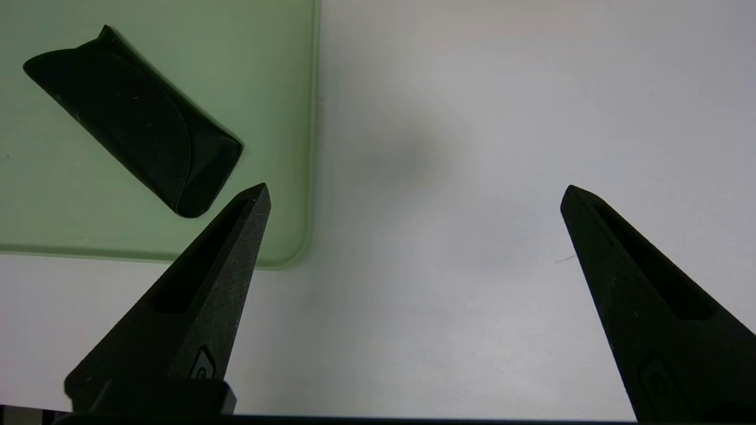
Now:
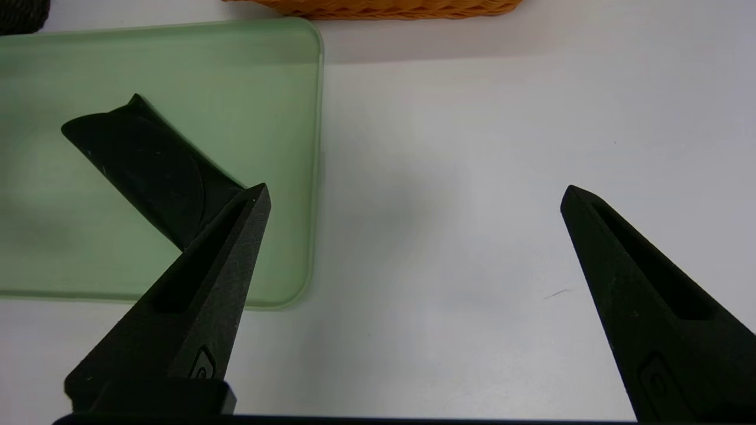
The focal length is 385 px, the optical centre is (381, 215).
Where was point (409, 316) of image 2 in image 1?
[413, 277]
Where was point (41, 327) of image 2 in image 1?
[33, 282]
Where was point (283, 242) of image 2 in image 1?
[280, 198]
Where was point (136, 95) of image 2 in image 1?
[106, 28]
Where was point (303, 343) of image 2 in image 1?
[304, 302]
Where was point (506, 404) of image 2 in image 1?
[508, 364]
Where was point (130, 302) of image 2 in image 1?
[122, 258]
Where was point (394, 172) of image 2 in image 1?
[399, 122]
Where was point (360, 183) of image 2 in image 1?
[362, 135]
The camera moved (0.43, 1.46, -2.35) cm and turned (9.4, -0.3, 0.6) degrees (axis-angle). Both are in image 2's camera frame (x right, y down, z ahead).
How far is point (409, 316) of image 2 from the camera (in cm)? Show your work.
Same point in image 1: (413, 277)
Lens distortion: small
With the camera's turn undone = (413, 277) rotated by (-9.4, 0.3, -0.6) degrees = (417, 344)
Shift in y = 344 − 316 = 28 px
Pixels from centre = 344 − 215 = 129 px
Depth = (focal length × move down − pixels from centre × move ahead) ÷ shift = (385 × 1.46 − 129 × (-2.35)) ÷ 28 = (562.1 − (-303.15)) ÷ 28 = 865.25 ÷ 28 = 30.9 cm
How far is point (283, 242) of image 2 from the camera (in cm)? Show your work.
Same point in image 1: (280, 198)
Lens distortion: small
With the camera's turn undone = (280, 198) rotated by (-9.4, 0.3, -0.6) degrees = (282, 262)
Shift in y = 262 − 242 = 20 px
Pixels from centre = 262 − 215 = 47 px
Depth = (focal length × move down − pixels from centre × move ahead) ÷ shift = (385 × 1.46 − 47 × (-2.35)) ÷ 20 = (562.1 − (-110.45)) ÷ 20 = 672.55 ÷ 20 = 33.6 cm
